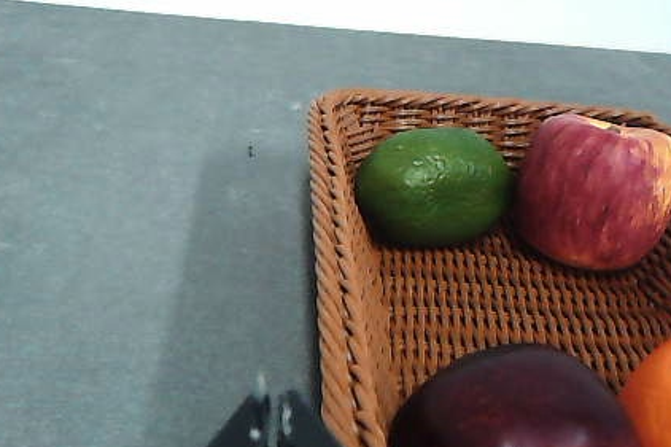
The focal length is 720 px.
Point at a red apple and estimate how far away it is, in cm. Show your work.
Position in the image: (600, 182)
Edges: (583, 267), (611, 124)
Span in pixels = √((611 - 583)² + (267 - 124)²) = 146 px
Physical span ≈ 6.6 cm
Depth = focal length × physical span / span in pixels = 720 × 6.6 / 146 = 32.5 cm
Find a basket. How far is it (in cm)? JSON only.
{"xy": [403, 312], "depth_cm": 31.8}
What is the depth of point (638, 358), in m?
0.31
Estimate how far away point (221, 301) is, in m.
0.33
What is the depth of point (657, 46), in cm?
74.0
